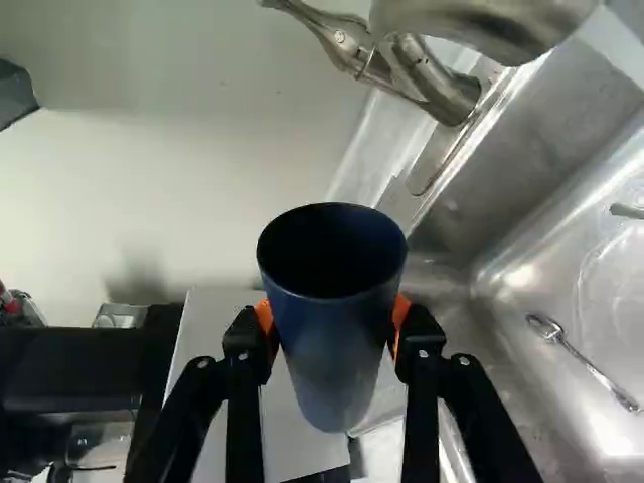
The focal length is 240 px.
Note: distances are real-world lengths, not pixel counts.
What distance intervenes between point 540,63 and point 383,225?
0.912ft

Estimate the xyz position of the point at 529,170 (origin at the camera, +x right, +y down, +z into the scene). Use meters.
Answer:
(0.275, -0.113, 0.328)

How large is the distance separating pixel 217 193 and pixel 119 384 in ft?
1.163

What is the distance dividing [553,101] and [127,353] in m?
0.717

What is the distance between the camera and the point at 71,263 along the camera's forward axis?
49.4 cm

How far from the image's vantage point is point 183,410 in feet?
0.321

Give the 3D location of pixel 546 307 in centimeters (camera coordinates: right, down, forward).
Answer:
(34.0, 8.7, 37.4)

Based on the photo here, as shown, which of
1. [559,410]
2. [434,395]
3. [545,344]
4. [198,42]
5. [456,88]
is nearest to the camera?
[434,395]

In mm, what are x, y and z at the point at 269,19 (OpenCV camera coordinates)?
(-76, -289, 292)

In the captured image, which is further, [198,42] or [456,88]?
[198,42]

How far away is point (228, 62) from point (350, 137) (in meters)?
0.202

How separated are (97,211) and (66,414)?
0.341 metres

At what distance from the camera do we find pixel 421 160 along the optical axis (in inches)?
14.67

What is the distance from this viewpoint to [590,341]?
32.7 centimetres

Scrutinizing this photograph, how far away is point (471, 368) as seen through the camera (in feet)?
0.374

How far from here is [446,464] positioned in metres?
0.279

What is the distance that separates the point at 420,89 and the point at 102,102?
16.19 inches

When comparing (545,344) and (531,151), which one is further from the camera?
(545,344)

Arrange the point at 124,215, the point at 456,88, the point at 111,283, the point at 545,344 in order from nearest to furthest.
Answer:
the point at 456,88, the point at 545,344, the point at 124,215, the point at 111,283

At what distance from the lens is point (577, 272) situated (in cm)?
34.8

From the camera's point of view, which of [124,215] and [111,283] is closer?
[124,215]

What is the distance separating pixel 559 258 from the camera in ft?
1.200

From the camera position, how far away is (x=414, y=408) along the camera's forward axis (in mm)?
99
